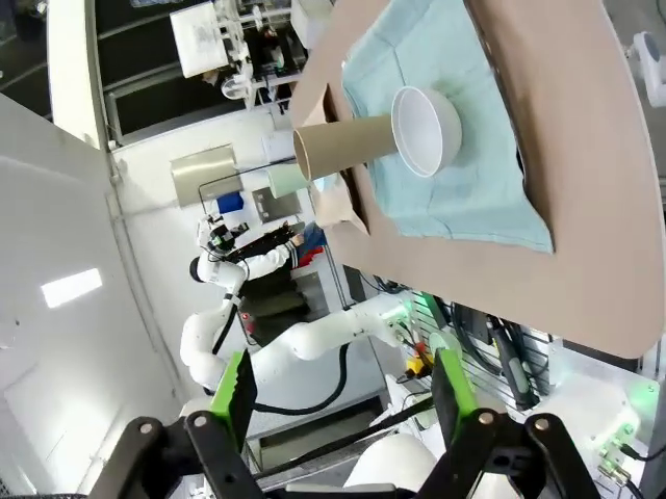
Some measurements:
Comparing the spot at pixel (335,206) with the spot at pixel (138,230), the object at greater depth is the spot at pixel (138,230).
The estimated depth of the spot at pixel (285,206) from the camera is 4.48 m.
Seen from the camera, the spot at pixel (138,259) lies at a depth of 4.25 m.
